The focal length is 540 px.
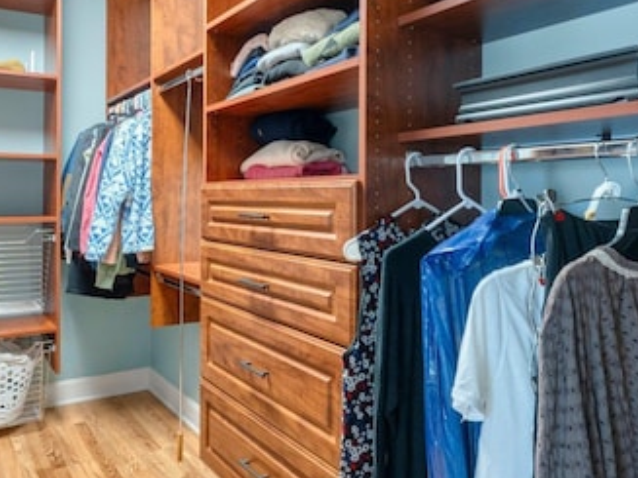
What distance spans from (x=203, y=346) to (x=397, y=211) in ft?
2.83

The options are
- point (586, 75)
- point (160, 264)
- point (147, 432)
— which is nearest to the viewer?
point (586, 75)

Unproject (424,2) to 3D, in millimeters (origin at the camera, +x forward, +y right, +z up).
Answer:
(1288, 238, 559)

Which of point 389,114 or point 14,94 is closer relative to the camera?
point 389,114

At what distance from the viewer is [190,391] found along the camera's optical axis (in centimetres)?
277

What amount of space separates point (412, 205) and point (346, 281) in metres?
0.24

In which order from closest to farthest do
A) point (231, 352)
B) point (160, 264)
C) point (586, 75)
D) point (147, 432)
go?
point (586, 75), point (231, 352), point (160, 264), point (147, 432)

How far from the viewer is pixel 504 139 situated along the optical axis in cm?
134

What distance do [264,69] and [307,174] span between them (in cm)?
34

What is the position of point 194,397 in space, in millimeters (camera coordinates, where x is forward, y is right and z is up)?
(2734, -654, -803)

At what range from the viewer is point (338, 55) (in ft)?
4.44

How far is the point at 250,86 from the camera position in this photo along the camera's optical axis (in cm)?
165

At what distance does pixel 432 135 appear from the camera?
1.20 meters

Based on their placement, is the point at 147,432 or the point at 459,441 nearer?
the point at 459,441

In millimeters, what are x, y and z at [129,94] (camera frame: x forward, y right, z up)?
(2632, -994, 755)

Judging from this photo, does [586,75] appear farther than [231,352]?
No

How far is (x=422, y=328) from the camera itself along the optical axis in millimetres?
1152

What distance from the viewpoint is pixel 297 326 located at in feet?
4.47

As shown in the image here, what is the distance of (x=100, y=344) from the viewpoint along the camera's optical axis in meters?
2.98

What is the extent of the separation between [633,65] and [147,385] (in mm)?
2935

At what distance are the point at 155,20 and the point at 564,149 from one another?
1812 millimetres

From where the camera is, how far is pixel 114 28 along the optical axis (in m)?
2.83

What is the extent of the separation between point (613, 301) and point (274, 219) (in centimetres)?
76
